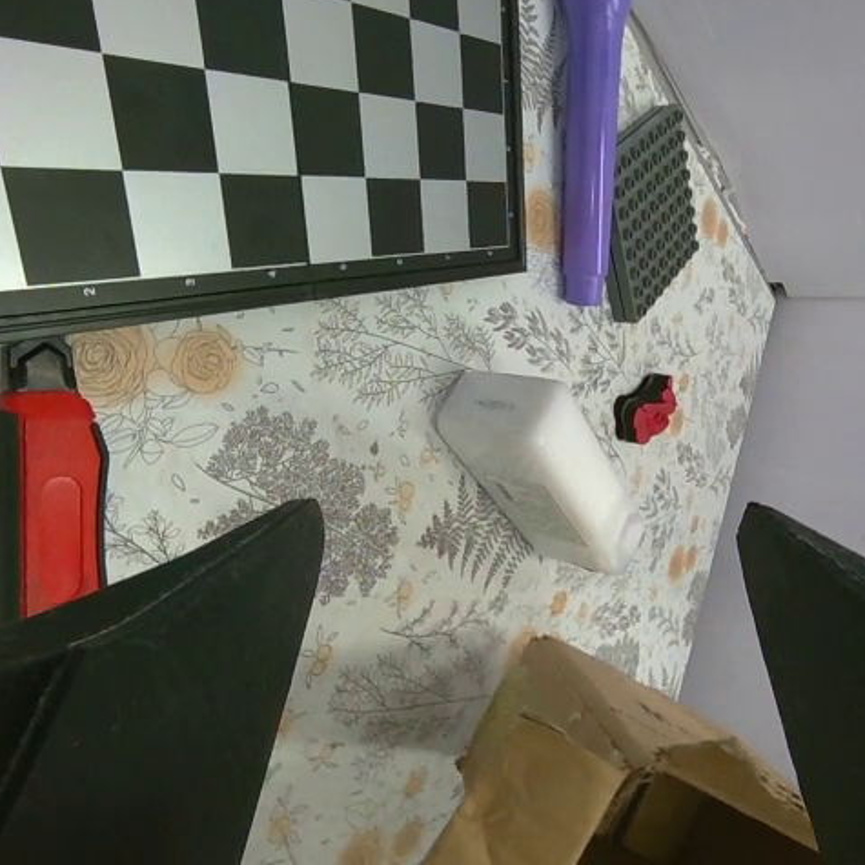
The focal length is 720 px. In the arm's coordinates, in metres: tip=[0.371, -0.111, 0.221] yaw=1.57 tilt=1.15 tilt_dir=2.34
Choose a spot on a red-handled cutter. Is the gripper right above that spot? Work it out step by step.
Red-handled cutter: at (48, 492)
Where the gripper would land: (88, 434)
Gap right in the picture ≈ -0.015 m
Gap up in the picture ≈ -0.018 m
Picture right, in the arm's axes = (cos(yaw), sin(yaw)) = (cos(1.57), sin(1.57)) = (0.001, 1.000)
Picture up, in the arm's axes = (-sin(yaw), cos(yaw)) = (-1.000, 0.001)
Move = gap right × picture right + gap up × picture up = -0.015 × (0.001, 1.000) + (-0.018) × (-1.000, 0.001) = (0.018, -0.015) m
Target = tip + move = (0.371, -0.111) + (0.018, -0.015) = (0.389, -0.126) m
Distance to move = √(0.018² + (-0.015)²) = 0.023 m
Lined up (within 0.02 m)? 0.023 ≥ 0.02, so no
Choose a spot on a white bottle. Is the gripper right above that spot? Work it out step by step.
White bottle: at (518, 428)
Where the gripper would land: (88, 434)
Gap right in the picture ≈ 0.188 m
Gap up in the picture ≈ -0.022 m
Picture right, in the arm's axes = (cos(yaw), sin(yaw)) = (cos(1.57), sin(1.57)) = (0.001, 1.000)
Picture up, in the arm's axes = (-sin(yaw), cos(yaw)) = (-1.000, 0.001)
Move = gap right × picture right + gap up × picture up = 0.188 × (0.001, 1.000) + (-0.022) × (-1.000, 0.001) = (0.022, 0.188) m
Target = tip + move = (0.371, -0.111) + (0.022, 0.188) = (0.393, 0.077) m
Distance to move = √(0.022² + 0.188²) = 0.189 m
Lined up (within 0.02 m)? 0.189 ≥ 0.02, so no
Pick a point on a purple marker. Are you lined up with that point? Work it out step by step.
Purple marker: at (594, 19)
Where the gripper would land: (88, 434)
Gap right in the picture ≈ 0.299 m
Gap up in the picture ≈ 0.215 m
Picture right, in the arm's axes = (cos(yaw), sin(yaw)) = (cos(1.57), sin(1.57)) = (0.001, 1.000)
Picture up, in the arm's axes = (-sin(yaw), cos(yaw)) = (-1.000, 0.001)
Move = gap right × picture right + gap up × picture up = 0.299 × (0.001, 1.000) + 0.215 × (-1.000, 0.001) = (-0.215, 0.299) m
Target = tip + move = (0.371, -0.111) + (-0.215, 0.299) = (0.156, 0.188) m
Distance to move = √((-0.215)² + 0.299²) = 0.368 m
Lined up (within 0.02 m)? 0.368 ≥ 0.02, so no
